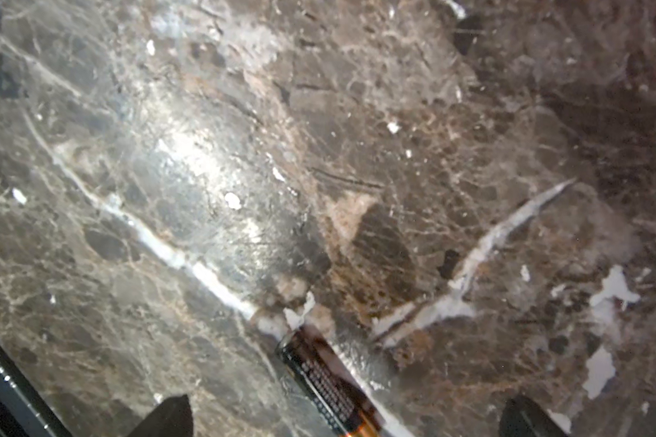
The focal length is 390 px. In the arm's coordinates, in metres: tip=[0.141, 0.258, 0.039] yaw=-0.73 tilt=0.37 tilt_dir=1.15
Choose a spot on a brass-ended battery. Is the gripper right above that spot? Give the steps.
Brass-ended battery: at (330, 392)
Going straight down, the gripper lands at: (350, 356)
Gap right in the image ≈ -0.005 m
Gap up in the image ≈ -0.005 m
Image right, in the arm's axes = (cos(yaw), sin(yaw)) = (cos(-0.73), sin(-0.73)) = (0.745, -0.667)
Image up, in the arm's axes = (-sin(yaw), cos(yaw)) = (0.667, 0.745)
Move = gap right × image right + gap up × image up = -0.005 × (0.745, -0.667) + (-0.005) × (0.667, 0.745) = (-0.007, 0.000) m
Target = tip + move = (0.141, 0.258) + (-0.007, 0.000) = (0.134, 0.258) m
Distance to move = √((-0.007)² + 0.000²) = 0.007 m
Lined up (within 0.02 m)? 0.007 < 0.02, so yes
